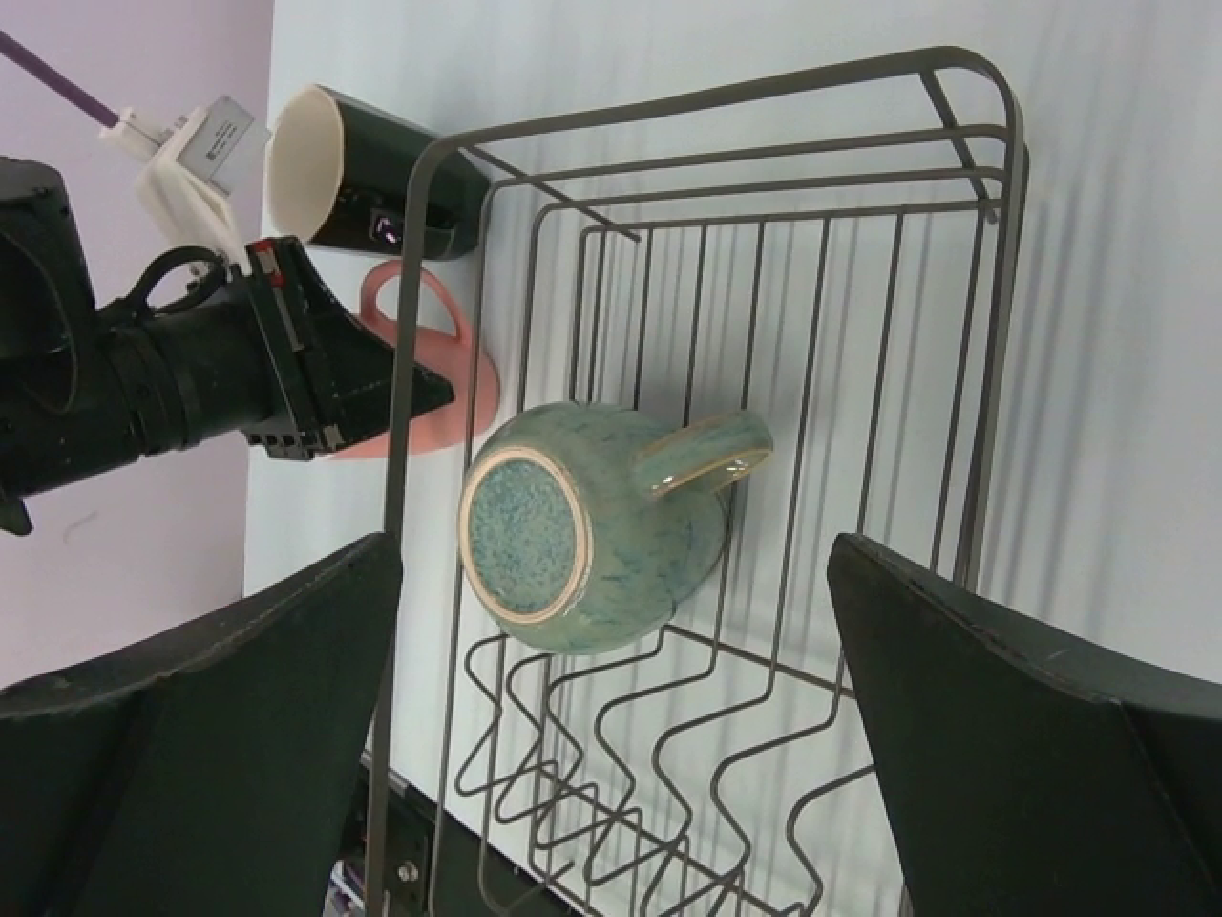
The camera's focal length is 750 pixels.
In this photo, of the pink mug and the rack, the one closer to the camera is the rack.
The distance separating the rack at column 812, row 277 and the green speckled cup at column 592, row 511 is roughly 145 mm.
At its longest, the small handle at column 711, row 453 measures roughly 54 mm.
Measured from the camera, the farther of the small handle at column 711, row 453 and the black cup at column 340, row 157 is the black cup.
